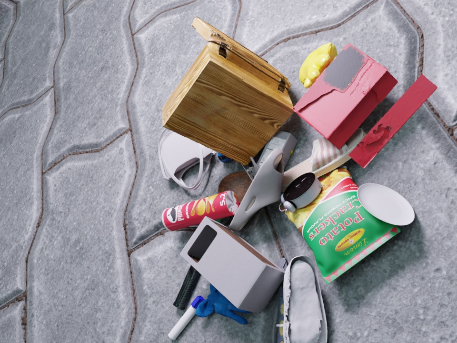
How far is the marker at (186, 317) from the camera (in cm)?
117.0
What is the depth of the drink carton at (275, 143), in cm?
121.3
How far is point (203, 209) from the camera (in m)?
1.185
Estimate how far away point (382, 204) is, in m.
0.964
